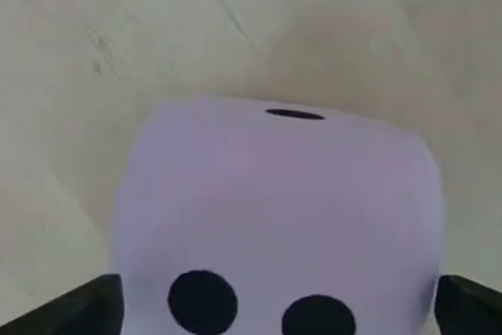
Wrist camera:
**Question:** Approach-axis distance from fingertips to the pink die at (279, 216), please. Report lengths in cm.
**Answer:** 1.6 cm

